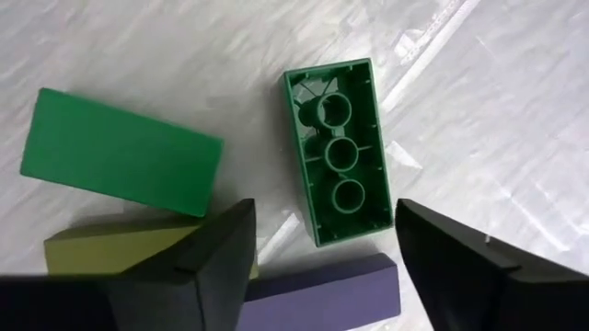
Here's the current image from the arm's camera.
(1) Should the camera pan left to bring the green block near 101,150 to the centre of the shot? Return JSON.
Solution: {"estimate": "yes"}
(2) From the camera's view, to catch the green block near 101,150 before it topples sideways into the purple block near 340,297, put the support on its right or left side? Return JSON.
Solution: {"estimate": "right"}
